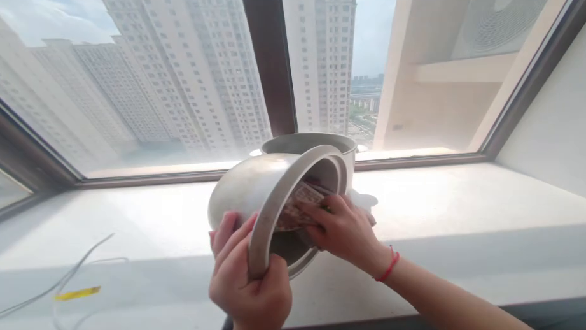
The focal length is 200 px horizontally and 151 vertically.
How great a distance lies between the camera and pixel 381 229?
0.403m

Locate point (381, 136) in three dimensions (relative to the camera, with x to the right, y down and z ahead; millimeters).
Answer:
(710, -294, 1531)

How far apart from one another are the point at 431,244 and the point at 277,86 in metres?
0.588

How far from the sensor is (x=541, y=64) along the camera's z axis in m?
0.475

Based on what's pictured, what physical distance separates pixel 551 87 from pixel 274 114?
2.421 feet

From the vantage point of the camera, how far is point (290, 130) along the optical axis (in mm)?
591

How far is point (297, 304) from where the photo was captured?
278 millimetres

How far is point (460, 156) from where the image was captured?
0.675 metres

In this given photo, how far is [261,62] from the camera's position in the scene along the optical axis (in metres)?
0.494

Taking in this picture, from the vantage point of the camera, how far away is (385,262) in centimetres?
22.5

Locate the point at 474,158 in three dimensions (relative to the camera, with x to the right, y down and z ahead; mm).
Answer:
(671, -34, 668)

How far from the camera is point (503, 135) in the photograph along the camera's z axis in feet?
1.941

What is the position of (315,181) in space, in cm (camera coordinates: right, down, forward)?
(4.5, 4.2, 36.7)

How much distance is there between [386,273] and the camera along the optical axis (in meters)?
0.222
